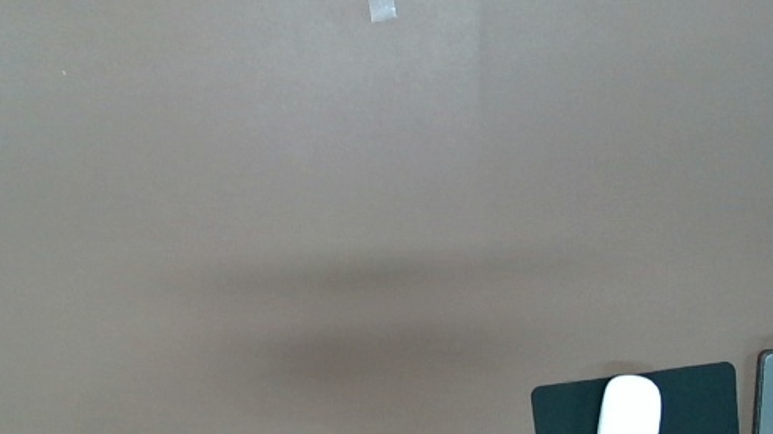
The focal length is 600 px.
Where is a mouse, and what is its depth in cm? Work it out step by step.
Pixel: (629, 422)
Opposite edges: (599, 422), (658, 429)
Span in pixels = sqrt((658 - 599)**2 + (429 - 422)**2) = 59 px
Physical span ~ 6.0 cm
Depth = focal length * physical span / span in pixels = 600 * 6.0 / 59 = 61.0 cm
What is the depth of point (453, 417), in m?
0.646
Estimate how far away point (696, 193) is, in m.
0.577
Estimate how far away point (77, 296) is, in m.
0.656
